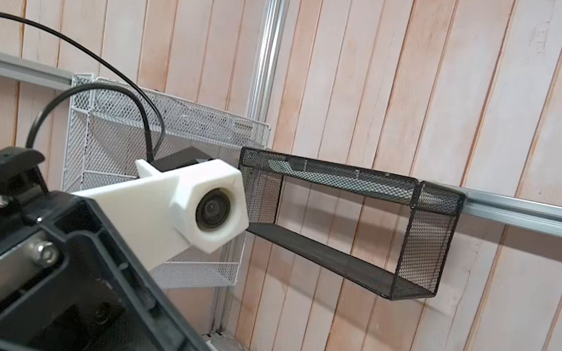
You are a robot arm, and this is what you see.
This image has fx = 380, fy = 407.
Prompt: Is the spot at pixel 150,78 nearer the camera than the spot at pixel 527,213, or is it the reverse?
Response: spot at pixel 527,213

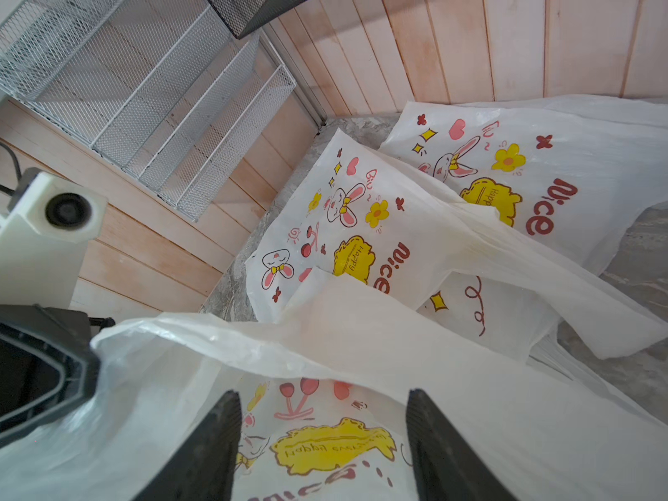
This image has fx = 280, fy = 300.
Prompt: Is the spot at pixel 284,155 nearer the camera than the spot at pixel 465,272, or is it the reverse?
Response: spot at pixel 465,272

